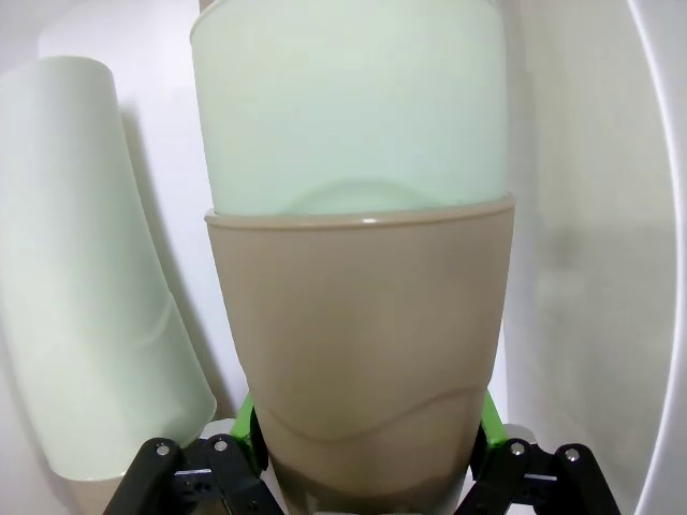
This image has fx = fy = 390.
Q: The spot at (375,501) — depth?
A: About 8.8 centimetres.
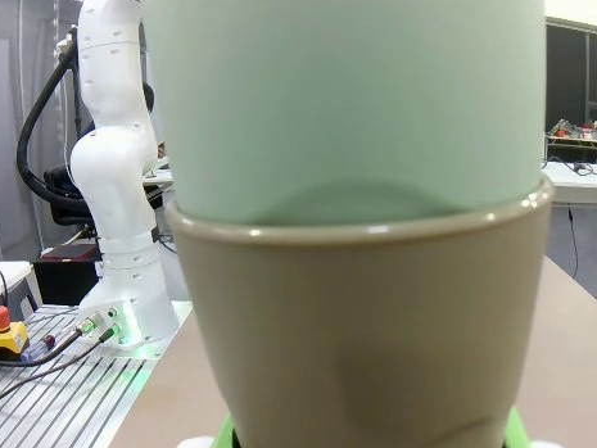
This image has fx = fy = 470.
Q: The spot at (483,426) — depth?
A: About 7.5 centimetres.
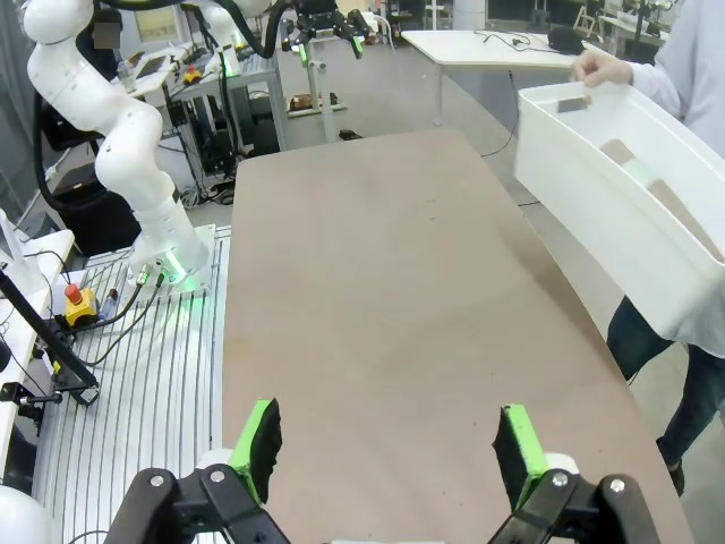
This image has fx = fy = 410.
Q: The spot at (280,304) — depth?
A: About 68.0 centimetres.
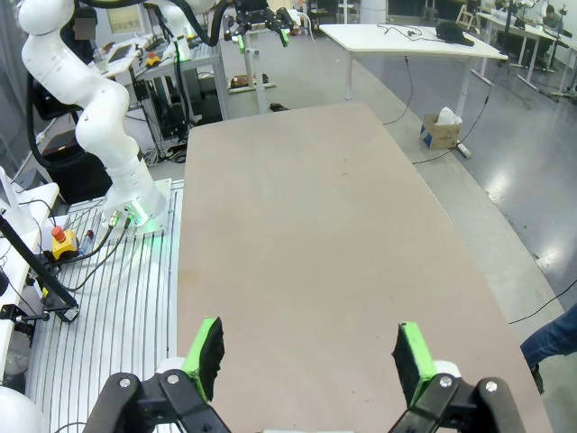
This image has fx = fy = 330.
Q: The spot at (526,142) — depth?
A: About 235.9 centimetres.
